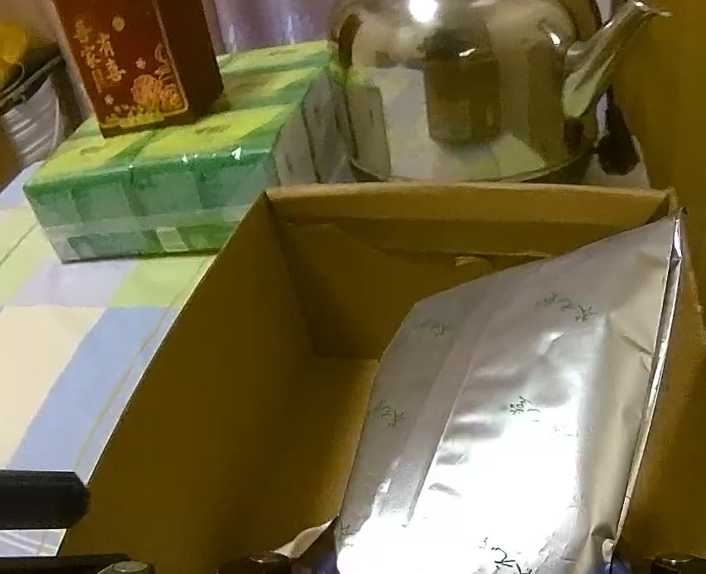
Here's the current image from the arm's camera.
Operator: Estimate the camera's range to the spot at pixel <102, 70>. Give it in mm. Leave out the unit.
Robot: 475
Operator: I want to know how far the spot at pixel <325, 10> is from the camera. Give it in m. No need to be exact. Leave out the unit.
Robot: 1.36
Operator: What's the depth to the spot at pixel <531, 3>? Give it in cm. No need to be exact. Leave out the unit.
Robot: 39
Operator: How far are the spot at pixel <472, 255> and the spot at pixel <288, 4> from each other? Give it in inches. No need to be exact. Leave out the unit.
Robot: 49
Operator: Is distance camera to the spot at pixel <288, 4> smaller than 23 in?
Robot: Nope.
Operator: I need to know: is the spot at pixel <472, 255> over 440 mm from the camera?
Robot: Nope.
